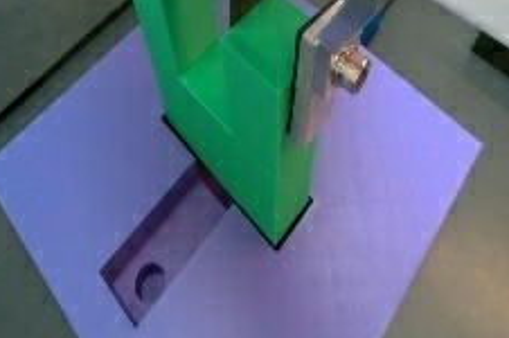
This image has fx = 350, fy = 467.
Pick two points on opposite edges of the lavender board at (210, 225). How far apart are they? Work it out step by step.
Actual size ≈ 24.3 cm
Edges: (27, 127), (388, 320)
Size in pixels = √((388 - 27)² + (320 - 127)²) = 409 px
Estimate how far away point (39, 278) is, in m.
0.251
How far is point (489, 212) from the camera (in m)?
0.266
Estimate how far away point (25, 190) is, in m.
0.218
